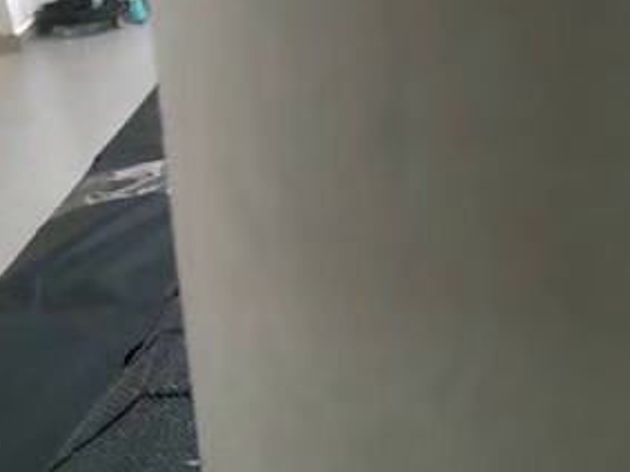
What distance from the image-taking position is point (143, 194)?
52.4cm

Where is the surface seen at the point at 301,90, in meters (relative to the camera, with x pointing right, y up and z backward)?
(-0.001, 0.009, -0.052)

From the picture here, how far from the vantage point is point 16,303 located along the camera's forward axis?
17.09 inches

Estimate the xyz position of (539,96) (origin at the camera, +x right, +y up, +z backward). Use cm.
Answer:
(1.2, 0.8, -4.8)

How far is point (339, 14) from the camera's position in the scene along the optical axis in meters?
0.049

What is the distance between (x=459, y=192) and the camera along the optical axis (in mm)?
50

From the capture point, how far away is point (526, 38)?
0.047 meters

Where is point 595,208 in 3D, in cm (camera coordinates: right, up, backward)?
(1.5, 0.2, -4.9)

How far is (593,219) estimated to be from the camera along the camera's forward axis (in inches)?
1.93

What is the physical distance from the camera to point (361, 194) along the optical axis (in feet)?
0.172

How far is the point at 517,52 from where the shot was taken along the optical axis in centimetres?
4.7

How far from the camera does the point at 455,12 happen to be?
0.047 metres
